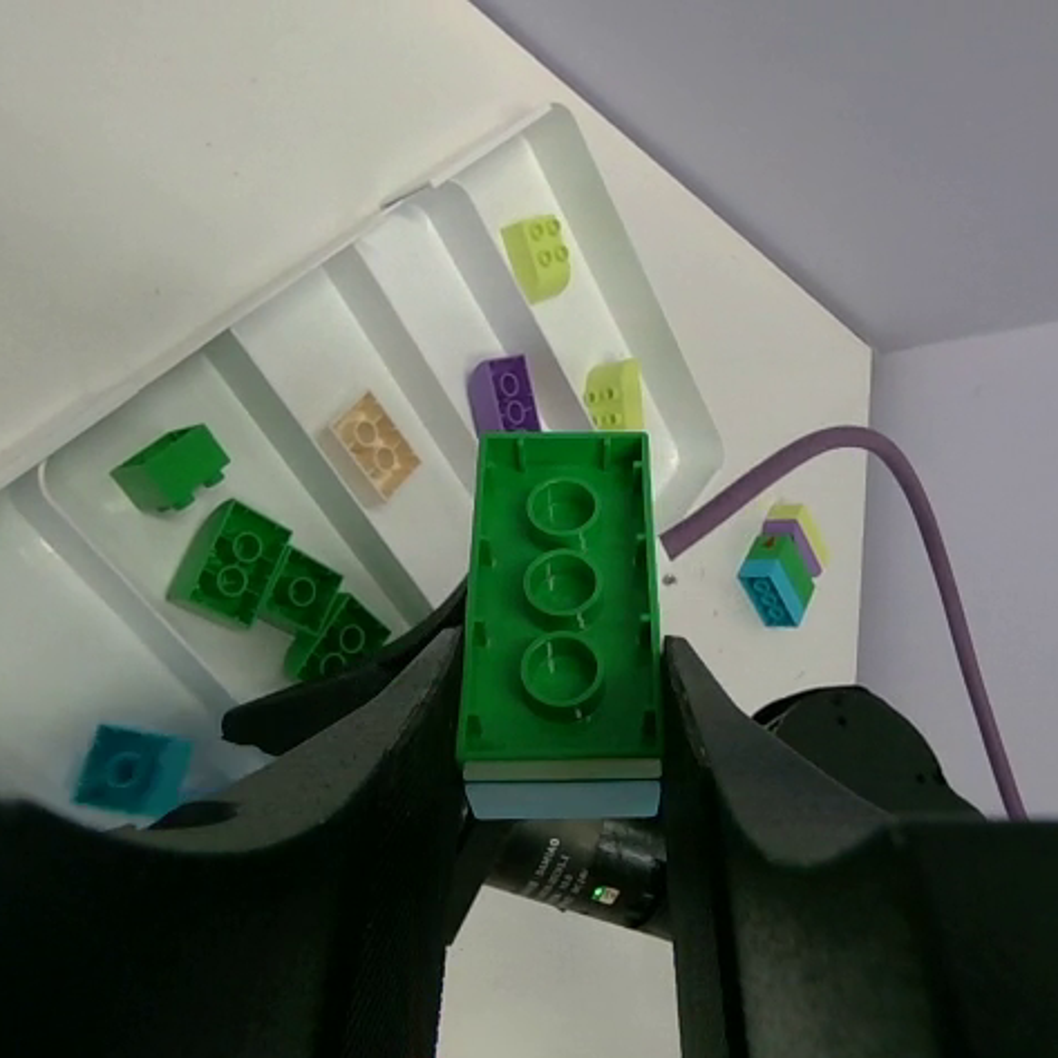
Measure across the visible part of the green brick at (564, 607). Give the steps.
Physical size ≈ 3.1 cm
Edge pixels: (468, 607), (656, 607)
Size in pixels = 656 - 468 = 188 px
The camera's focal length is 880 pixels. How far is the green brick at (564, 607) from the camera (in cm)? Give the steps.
Distance from the camera = focal length × physical size / size in pixels = 880 × 3.1 / 188 = 14.5 cm
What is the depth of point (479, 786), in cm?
13.1
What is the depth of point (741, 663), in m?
0.727
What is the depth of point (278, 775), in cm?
8.6
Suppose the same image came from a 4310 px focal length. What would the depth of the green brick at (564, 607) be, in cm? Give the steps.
Distance from the camera = focal length × physical size / size in pixels = 4310 × 3.1 / 188 = 71.1 cm
